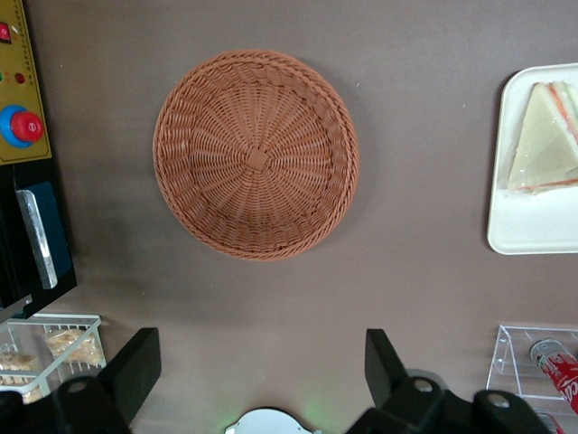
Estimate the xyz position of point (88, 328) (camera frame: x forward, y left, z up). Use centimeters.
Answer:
(64.6, 37.6, -19.8)

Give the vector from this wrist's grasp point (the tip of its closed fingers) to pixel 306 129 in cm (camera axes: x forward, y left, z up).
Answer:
(33.8, -3.4, 18.4)

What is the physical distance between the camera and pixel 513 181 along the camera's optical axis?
492 mm

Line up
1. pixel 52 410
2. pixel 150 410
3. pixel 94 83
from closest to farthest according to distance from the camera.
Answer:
pixel 52 410 < pixel 94 83 < pixel 150 410

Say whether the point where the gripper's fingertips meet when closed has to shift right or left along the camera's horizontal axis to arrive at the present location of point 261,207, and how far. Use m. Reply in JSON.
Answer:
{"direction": "left", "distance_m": 0.035}

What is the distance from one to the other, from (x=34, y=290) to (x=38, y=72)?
1.091ft

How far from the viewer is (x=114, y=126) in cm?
54.9

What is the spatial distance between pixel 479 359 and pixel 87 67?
800mm

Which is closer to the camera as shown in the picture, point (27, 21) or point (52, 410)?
point (52, 410)

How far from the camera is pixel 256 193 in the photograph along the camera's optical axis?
1.780ft

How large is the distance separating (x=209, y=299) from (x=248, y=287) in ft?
0.266

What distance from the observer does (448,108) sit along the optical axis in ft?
1.595

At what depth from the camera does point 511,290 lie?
1.851 ft

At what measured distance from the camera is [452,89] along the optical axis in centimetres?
47.8

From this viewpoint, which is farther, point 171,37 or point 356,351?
point 356,351

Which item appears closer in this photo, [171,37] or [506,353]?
[171,37]

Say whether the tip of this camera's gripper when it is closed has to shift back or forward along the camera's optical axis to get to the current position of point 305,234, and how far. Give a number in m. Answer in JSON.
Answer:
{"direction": "forward", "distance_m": 0.360}

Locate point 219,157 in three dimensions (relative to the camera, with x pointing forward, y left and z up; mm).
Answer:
(529, 108, 97)

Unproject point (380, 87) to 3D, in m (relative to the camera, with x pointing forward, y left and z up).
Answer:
(0.487, -0.124, 0.187)

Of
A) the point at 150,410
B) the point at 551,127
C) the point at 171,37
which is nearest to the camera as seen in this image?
the point at 551,127

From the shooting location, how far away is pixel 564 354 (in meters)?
0.557

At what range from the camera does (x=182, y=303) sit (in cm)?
64.5

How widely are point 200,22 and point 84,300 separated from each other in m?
0.539

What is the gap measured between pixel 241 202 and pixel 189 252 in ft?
0.468

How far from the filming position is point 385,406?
9.5 centimetres

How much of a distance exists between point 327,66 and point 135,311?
1.803ft

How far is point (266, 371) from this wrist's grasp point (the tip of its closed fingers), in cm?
56.5
